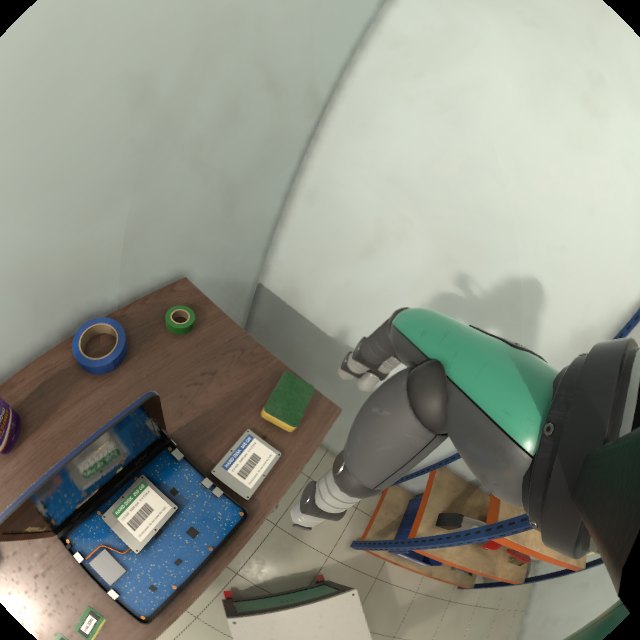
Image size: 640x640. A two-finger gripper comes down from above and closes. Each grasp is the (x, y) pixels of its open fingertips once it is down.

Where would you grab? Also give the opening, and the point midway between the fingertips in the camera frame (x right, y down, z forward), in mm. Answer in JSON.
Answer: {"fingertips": [[160, 321], [199, 322]], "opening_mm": 82, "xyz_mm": [-285, 4, 471]}

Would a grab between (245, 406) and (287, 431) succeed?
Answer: No

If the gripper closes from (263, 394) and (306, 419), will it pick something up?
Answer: Yes

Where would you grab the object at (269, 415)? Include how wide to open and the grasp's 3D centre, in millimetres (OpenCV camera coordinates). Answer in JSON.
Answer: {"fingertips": [[266, 391], [307, 414]], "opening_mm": 86, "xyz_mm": [-60, 151, 448]}

